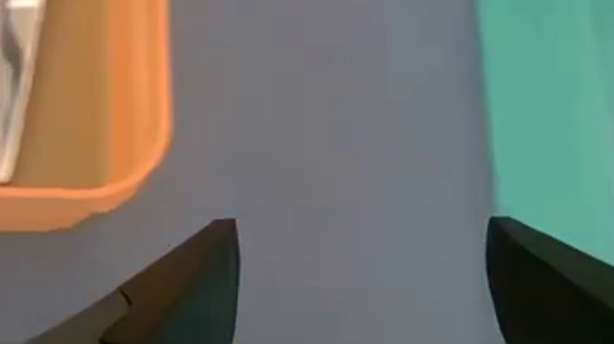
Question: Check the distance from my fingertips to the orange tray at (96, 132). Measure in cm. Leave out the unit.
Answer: 11.8

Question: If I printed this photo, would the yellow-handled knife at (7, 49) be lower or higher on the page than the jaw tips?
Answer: Higher

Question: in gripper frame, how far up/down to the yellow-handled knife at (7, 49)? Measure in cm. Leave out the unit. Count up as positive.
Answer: 2.7

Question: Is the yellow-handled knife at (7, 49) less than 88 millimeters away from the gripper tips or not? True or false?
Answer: False

